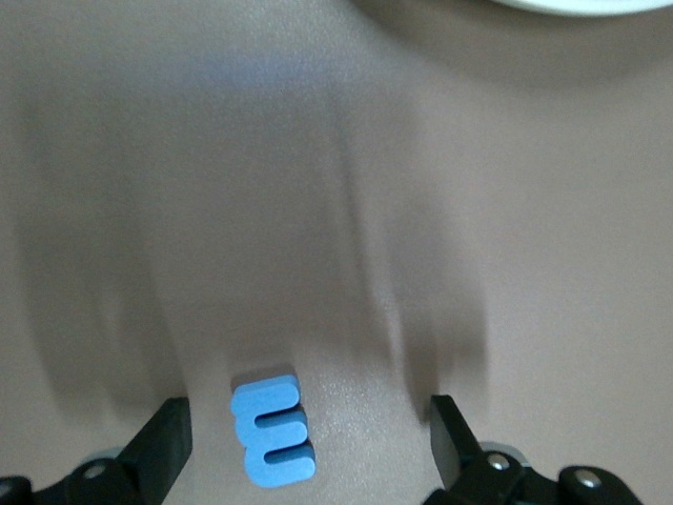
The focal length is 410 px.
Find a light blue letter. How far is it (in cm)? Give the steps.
Position in the image: (273, 431)
Edge pixels: (260, 380), (284, 485)
Size in pixels = √((284 − 260)² + (485 − 380)²) = 108 px
Real size ≈ 3.8 cm
Distance = focal length × real size / size in pixels = 410 × 3.8 / 108 = 14.4 cm
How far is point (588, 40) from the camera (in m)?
0.147
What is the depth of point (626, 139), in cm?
15.1
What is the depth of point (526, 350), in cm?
15.5
